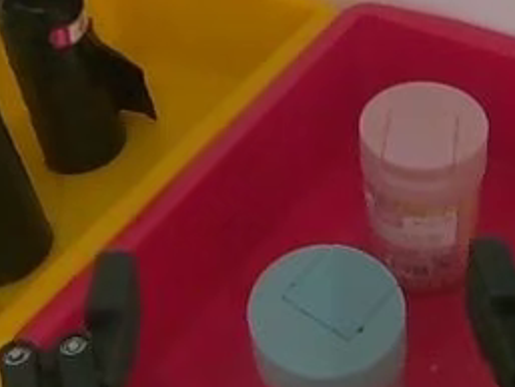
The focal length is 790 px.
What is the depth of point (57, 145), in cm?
40.2
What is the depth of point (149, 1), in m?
0.467
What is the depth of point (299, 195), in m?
0.382
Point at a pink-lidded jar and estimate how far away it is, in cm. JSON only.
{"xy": [421, 131], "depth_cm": 30.2}
